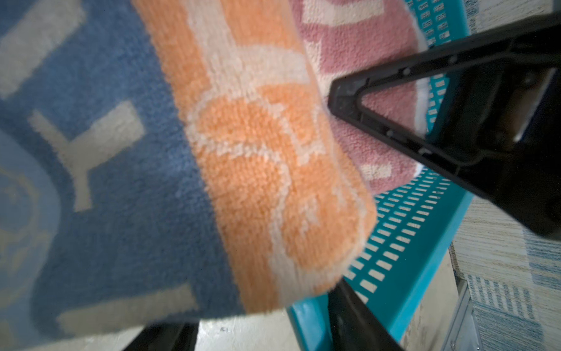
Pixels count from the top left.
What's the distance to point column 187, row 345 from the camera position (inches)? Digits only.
2.6
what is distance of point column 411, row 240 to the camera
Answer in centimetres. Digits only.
15.2
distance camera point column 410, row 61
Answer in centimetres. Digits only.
9.1
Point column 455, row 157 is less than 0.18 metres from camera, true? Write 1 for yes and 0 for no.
1
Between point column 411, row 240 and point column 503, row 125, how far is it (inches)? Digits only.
3.4
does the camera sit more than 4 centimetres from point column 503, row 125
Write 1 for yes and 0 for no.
1
